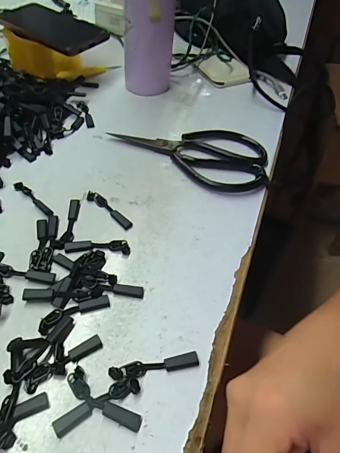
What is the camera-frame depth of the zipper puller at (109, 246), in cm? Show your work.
Edge pixels: (64, 246), (130, 248)
Actual size across the view ≈ 5.8 cm
Size in the image = √((130 − 64)² + (248 − 246)²) = 66 px
Focal length ≈ 340 px
Depth = focal length × actual size ÷ size in the image = 340 × 5.8 ÷ 66 = 29.9 cm
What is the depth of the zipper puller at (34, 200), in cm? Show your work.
Edge pixels: (15, 183), (52, 215)
Actual size across the view ≈ 4.9 cm
Size in the image = √((52 − 15)² + (215 − 183)²) = 49 px
Depth = focal length × actual size ÷ size in the image = 340 × 4.9 ÷ 49 = 34.0 cm
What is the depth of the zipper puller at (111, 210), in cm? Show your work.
Edge pixels: (87, 192), (131, 227)
Actual size across the view ≈ 5.5 cm
Size in the image = √((131 − 87)² + (227 − 192)²) = 56 px
Depth = focal length × actual size ÷ size in the image = 340 × 5.5 ÷ 56 = 33.4 cm
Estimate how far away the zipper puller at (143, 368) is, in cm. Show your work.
Edge pixels: (108, 375), (198, 358)
Actual size across the view ≈ 6.4 cm
Size in the image = √((198 − 108)² + (375 − 358)²) = 92 px
Depth = focal length × actual size ÷ size in the image = 340 × 6.4 ÷ 92 = 23.7 cm
